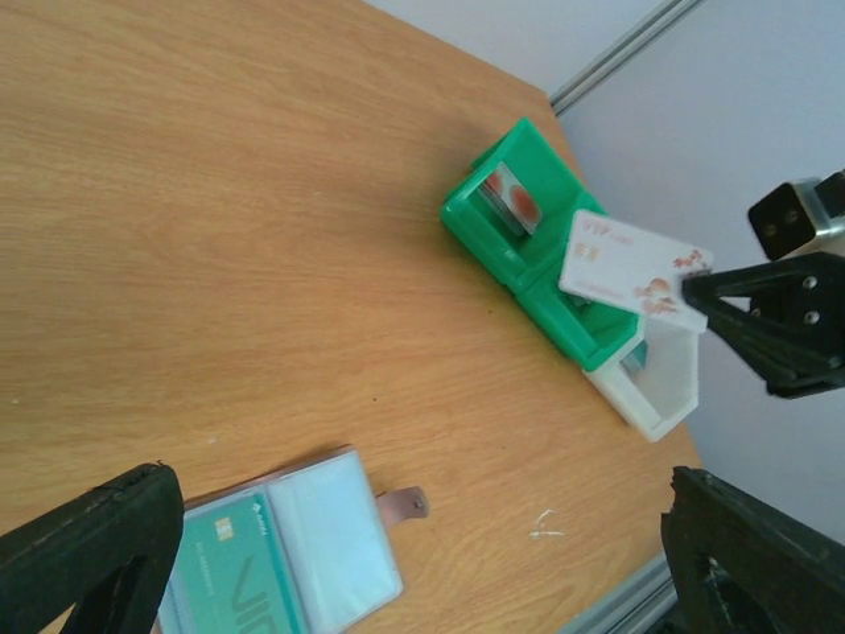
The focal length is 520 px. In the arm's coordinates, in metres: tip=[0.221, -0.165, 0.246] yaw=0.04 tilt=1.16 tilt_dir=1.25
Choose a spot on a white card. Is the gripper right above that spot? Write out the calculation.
White card: at (621, 264)
Spot straight below the gripper: (112, 583)
Gap right in the image ≈ 0.171 m
Gap up in the image ≈ 0.162 m
Image right, in the arm's axes = (cos(yaw), sin(yaw)) = (cos(0.04), sin(0.04)) = (0.999, 0.040)
Image up, in the arm's axes = (-sin(yaw), cos(yaw)) = (-0.040, 0.999)
Move = gap right × image right + gap up × image up = 0.171 × (0.999, 0.040) + 0.162 × (-0.040, 0.999) = (0.164, 0.169) m
Goal = tip + move = (0.221, -0.165) + (0.164, 0.169) = (0.385, 0.004) m
Distance to move = √(0.164² + 0.169²) = 0.235 m
Lined up (within 0.02 m)? 0.235 ≥ 0.02, so no
